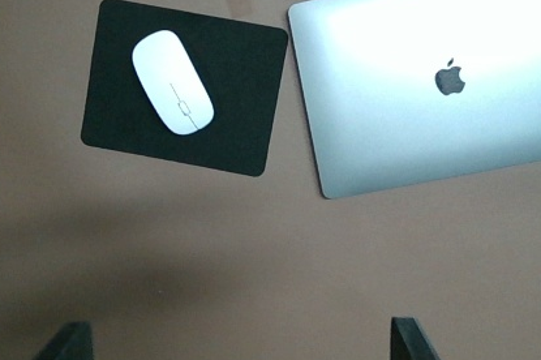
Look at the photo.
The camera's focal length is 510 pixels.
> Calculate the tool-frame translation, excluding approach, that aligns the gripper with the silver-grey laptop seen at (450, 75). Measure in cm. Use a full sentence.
The sideways and vertical offset from the gripper's axis to the silver-grey laptop seen at (450, 75) is 19 centimeters to the right and 10 centimeters up.
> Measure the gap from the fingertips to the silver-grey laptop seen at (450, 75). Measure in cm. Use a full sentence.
Distance from the claw tips to the silver-grey laptop seen at (450, 75) is estimated at 43 centimeters.
